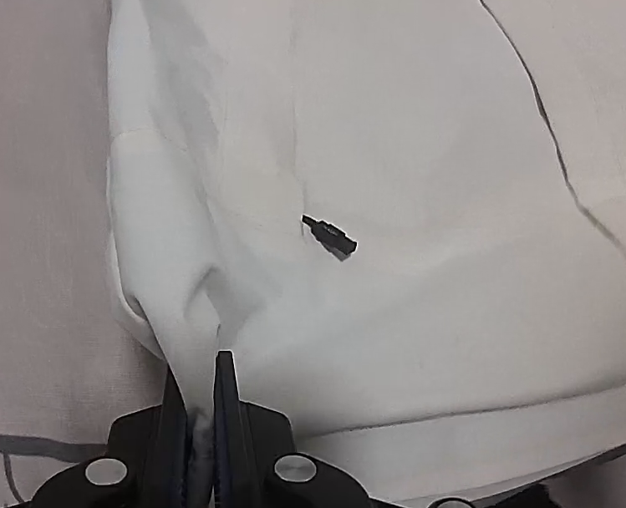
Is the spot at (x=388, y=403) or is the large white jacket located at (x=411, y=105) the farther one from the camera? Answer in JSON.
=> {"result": "large white jacket located at (x=411, y=105)"}
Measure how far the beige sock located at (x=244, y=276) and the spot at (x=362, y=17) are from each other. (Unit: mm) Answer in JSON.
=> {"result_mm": null}
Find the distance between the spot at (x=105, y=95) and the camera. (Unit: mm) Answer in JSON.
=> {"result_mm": 257}
